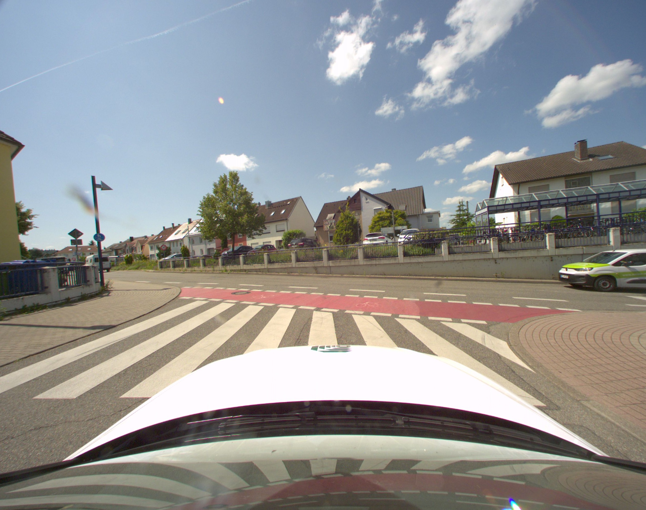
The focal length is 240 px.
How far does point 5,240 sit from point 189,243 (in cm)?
5485

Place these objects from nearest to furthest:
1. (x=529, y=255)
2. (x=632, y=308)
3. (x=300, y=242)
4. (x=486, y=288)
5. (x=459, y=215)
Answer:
(x=632, y=308)
(x=486, y=288)
(x=529, y=255)
(x=300, y=242)
(x=459, y=215)

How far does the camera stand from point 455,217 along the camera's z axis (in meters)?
52.9

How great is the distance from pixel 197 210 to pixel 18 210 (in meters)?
10.7

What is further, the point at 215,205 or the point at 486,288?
the point at 215,205

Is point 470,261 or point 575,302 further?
point 470,261

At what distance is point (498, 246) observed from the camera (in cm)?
1349

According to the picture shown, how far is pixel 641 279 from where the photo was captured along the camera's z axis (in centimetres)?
986

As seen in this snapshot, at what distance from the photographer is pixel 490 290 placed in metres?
10.0

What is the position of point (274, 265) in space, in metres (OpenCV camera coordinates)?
(-4.16, 0.92, 18.78)

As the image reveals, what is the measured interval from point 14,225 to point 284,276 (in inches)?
532

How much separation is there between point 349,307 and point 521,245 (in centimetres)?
1221

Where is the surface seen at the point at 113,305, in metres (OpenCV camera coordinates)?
(-6.70, 1.60, 7.56)

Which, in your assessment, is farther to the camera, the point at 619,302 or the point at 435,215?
the point at 435,215

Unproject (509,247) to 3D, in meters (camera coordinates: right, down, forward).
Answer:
(10.26, -0.35, 13.63)

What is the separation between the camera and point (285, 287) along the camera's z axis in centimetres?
1111

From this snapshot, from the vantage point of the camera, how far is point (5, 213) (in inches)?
450

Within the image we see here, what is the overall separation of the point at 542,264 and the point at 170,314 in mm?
17081

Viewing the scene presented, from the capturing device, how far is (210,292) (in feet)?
31.9

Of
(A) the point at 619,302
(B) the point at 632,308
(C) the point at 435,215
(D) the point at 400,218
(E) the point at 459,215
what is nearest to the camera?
(B) the point at 632,308

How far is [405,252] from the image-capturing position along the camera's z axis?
15.5m

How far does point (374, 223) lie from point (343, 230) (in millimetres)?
4493

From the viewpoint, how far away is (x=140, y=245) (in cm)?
7935
